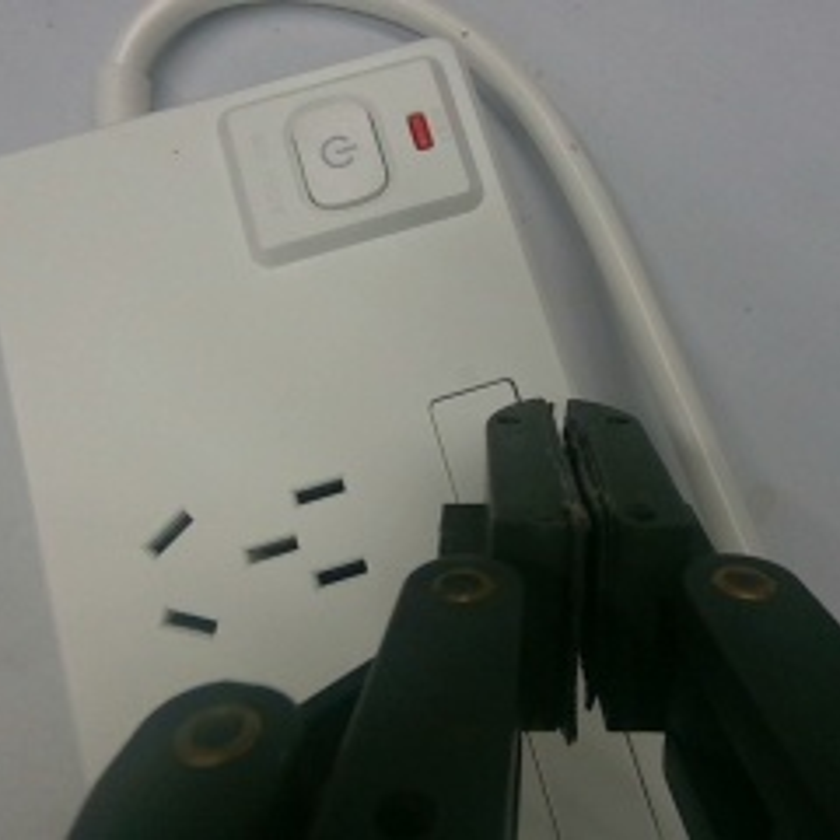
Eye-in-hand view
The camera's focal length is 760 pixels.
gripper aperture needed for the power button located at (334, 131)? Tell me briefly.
Around 12 mm across.

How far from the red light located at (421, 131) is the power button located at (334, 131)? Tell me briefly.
Estimated: 14 mm.

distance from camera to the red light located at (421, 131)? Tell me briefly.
Maybe 121 mm.

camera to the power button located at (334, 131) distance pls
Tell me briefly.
Close to 121 mm.

